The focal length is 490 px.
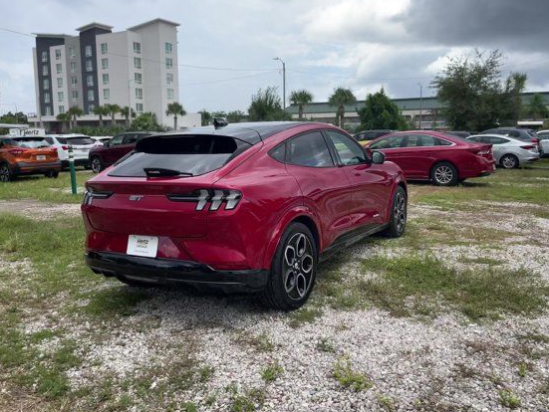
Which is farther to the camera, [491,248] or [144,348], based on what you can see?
[491,248]

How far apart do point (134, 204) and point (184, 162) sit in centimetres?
50

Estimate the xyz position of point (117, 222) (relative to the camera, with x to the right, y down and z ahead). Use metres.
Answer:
(-1.23, 0.13, 3.90)

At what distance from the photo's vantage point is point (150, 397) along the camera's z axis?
296cm

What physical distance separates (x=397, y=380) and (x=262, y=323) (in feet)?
4.05

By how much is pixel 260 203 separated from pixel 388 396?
1.61 metres

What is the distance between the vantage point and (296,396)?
116 inches

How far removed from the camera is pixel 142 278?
3.83m

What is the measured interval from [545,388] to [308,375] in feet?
4.69

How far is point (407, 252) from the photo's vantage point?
19.8 feet

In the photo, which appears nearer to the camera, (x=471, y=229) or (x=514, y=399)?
(x=514, y=399)

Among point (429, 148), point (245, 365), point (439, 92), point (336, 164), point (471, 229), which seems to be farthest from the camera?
point (439, 92)

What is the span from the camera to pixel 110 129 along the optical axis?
63.1 metres

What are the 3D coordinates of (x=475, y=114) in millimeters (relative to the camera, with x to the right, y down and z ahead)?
(14750, -6682, 35862)

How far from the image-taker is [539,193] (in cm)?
1137

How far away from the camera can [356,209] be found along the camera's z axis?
5348mm

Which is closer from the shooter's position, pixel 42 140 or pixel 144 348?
pixel 144 348

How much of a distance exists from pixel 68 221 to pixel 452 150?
31.5ft

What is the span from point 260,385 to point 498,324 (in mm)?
2011

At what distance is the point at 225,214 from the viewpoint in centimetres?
353

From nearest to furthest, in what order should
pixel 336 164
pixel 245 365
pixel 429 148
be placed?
pixel 245 365
pixel 336 164
pixel 429 148

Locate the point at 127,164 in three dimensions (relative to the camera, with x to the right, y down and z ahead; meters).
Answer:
(-1.26, -0.35, 4.23)

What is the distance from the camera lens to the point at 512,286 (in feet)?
15.3
